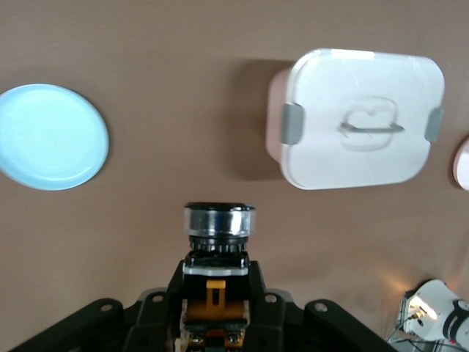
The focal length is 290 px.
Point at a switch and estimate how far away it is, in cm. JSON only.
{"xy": [215, 291], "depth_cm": 13.0}
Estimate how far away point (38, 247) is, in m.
0.56
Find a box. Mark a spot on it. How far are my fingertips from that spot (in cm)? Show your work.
Where the fingertips would meet: pixel (219, 286), depth: about 16.4 cm
Box: pixel (363, 116), depth: about 50.4 cm
Forward = object depth - fingertip depth = 50.4 - 16.4 = 34.0 cm
Right of the fingertips: about 23.6 cm
Down from the fingertips: about -17.3 cm
Total distance = sqrt(forward^2 + right^2 + down^2) = sqrt(34.0^2 + 23.6^2 + (-17.3)^2) = 44.9 cm
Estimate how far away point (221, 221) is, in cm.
14.0
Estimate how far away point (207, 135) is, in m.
0.59
